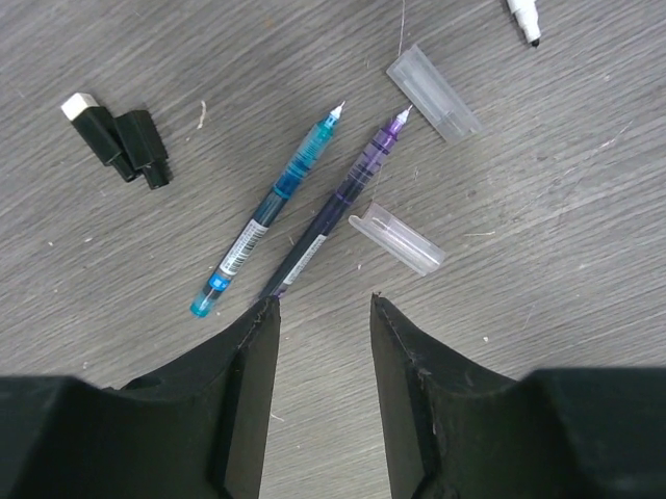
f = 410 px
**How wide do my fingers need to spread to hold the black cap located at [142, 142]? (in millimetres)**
15 mm

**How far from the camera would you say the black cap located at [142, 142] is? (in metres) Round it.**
0.17 m

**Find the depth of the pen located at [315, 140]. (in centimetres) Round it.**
17 cm

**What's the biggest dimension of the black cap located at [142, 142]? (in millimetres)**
33 mm

